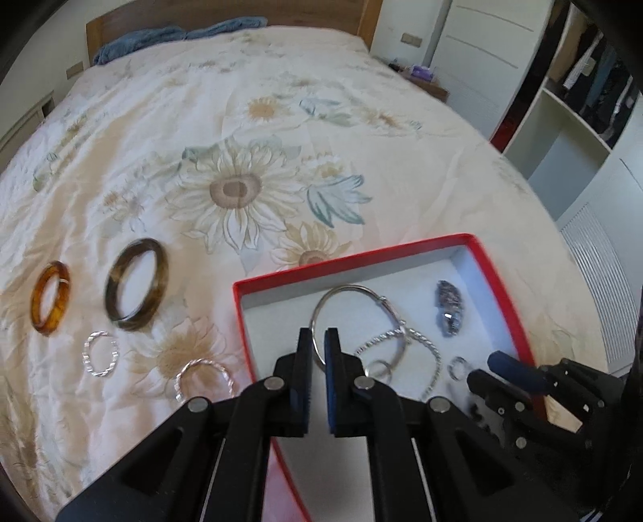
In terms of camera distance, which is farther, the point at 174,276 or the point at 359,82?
the point at 359,82

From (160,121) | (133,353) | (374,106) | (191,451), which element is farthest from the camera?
(374,106)

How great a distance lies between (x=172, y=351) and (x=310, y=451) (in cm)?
11.3

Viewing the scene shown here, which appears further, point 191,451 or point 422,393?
point 422,393

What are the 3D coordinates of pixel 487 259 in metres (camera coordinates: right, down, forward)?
(0.150, -0.010, 0.181)

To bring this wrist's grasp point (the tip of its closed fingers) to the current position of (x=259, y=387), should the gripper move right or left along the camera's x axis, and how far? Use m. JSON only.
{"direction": "left", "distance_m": 0.020}

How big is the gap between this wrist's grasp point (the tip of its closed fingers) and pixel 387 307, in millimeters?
72

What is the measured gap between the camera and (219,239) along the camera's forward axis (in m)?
0.190

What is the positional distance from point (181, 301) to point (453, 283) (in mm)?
231

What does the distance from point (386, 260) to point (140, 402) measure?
0.680 ft

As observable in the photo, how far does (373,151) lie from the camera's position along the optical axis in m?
0.282

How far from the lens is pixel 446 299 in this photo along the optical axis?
18.6 cm

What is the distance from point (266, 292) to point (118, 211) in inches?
7.77

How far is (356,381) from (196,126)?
36.7 centimetres

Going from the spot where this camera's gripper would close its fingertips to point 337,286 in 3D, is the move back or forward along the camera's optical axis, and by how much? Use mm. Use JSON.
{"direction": "forward", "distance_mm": 50}

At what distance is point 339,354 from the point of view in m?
0.096

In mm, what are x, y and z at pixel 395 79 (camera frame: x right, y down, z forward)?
(252, -629, 603)

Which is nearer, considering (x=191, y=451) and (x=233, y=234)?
(x=191, y=451)

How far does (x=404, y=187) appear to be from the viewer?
252mm

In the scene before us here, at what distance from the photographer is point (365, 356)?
0.530 ft

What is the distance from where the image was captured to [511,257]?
230mm

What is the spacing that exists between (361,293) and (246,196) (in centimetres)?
13.4

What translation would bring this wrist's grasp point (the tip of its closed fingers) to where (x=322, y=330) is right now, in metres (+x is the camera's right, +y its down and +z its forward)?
(0.003, 0.006, 0.036)

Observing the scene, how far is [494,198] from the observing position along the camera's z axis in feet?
0.907

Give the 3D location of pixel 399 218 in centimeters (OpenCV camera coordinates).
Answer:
(7.8, -5.0, 22.7)

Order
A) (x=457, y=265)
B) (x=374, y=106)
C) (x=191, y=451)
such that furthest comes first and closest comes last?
(x=374, y=106) > (x=457, y=265) > (x=191, y=451)

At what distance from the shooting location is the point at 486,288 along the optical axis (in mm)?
186
